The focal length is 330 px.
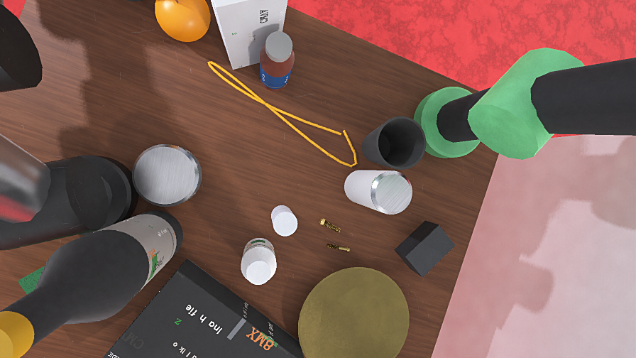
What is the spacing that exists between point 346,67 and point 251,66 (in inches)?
5.72

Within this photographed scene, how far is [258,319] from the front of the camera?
1.561ft

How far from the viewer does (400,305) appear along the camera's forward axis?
1.712 ft

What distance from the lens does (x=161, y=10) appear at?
0.41m

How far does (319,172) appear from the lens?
1.680ft

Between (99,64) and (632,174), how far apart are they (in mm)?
804

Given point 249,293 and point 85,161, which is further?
point 249,293

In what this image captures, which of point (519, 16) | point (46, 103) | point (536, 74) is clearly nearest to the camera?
point (536, 74)

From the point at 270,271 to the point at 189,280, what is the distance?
111 mm

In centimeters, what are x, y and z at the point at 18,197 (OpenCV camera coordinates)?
(-25.7, 1.6, 28.1)

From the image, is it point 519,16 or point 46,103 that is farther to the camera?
point 519,16

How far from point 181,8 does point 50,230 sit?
29.3 centimetres

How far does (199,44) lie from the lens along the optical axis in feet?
1.56

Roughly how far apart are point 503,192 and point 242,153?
60.4 centimetres

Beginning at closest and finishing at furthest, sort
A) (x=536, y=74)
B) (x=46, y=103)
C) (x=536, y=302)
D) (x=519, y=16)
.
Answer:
(x=536, y=74)
(x=46, y=103)
(x=536, y=302)
(x=519, y=16)

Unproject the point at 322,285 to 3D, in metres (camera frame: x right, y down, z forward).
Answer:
(0.007, 0.162, 0.498)

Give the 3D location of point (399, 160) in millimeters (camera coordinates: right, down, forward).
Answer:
(120, -27, 479)

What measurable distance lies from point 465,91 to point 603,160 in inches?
10.95

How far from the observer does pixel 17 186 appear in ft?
0.91

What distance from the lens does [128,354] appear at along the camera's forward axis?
417 millimetres

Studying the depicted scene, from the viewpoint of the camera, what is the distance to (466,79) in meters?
1.31

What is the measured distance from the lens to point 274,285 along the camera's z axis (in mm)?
506

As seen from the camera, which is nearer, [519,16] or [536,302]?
[536,302]
